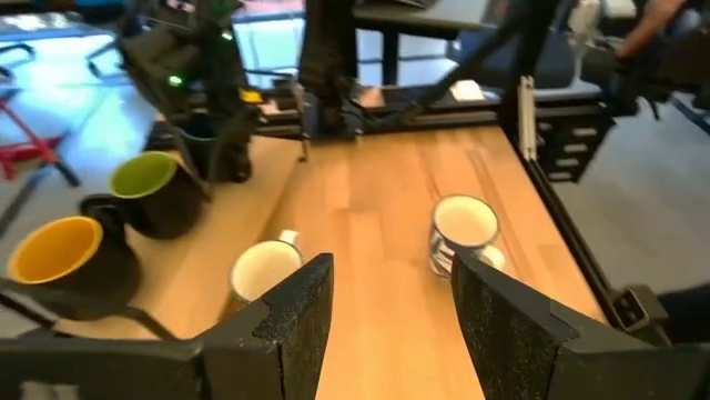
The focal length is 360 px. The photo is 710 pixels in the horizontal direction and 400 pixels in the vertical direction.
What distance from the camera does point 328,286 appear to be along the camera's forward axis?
3.70 inches

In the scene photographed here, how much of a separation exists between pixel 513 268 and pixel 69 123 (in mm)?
2877

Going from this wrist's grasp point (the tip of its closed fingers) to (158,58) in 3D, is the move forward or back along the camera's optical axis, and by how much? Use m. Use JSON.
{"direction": "forward", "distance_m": 0.267}

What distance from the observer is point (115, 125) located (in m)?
2.323

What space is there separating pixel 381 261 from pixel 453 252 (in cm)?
13.4

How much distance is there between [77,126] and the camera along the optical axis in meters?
2.329

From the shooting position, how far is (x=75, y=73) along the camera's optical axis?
279.2 centimetres

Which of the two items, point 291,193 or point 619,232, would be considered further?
point 619,232

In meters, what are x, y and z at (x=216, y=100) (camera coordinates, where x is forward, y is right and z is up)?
(0.458, -0.181, 0.132)

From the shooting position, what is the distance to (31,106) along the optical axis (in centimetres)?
251.1

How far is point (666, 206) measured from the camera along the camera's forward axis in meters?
1.717

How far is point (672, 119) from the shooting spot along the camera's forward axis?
2177 millimetres

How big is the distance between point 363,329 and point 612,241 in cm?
157.5

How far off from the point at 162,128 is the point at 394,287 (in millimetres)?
609

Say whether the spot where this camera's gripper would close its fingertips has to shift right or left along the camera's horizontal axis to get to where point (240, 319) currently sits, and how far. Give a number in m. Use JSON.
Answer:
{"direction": "left", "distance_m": 0.032}

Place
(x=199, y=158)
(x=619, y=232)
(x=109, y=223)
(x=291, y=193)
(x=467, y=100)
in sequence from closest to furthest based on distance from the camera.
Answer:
(x=109, y=223), (x=199, y=158), (x=291, y=193), (x=467, y=100), (x=619, y=232)

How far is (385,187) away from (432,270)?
7.40 inches

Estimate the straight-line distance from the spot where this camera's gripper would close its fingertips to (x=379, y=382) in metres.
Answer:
0.389

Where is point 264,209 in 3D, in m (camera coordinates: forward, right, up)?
(0.582, -0.152, -0.009)

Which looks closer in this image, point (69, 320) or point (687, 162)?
point (69, 320)

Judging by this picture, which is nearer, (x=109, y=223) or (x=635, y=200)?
(x=109, y=223)

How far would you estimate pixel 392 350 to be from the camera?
0.467 m

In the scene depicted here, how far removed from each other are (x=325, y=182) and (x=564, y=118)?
0.536m

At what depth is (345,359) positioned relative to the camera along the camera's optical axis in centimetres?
46.1

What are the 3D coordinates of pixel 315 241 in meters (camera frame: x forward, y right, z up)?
(0.587, -0.070, -0.062)

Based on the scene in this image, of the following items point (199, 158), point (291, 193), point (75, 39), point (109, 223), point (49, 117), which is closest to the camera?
point (109, 223)

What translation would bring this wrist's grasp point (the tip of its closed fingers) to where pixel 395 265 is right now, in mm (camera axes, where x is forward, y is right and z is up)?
(443, 47, -75)
